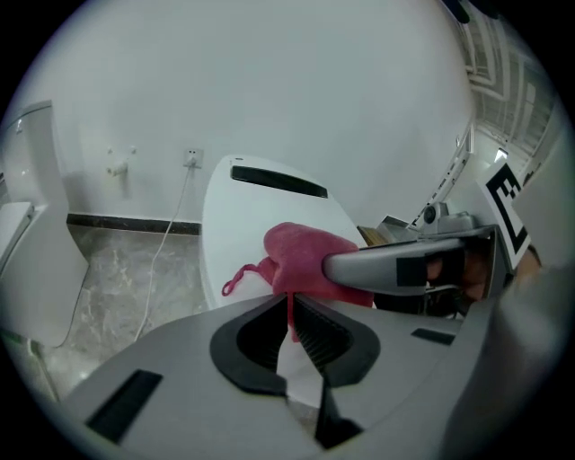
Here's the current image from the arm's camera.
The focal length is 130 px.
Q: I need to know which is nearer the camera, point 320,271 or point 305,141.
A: Point 320,271.
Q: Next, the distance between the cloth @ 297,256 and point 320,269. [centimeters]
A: Approx. 2.4 cm.
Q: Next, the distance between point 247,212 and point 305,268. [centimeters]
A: Approx. 16.6 cm.
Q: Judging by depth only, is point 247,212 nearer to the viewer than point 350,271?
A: No.
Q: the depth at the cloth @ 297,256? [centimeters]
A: Approx. 11.5 cm.
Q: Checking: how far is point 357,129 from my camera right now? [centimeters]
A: Approx. 56.5 cm.
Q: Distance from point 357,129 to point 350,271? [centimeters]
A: Approx. 78.9 cm.
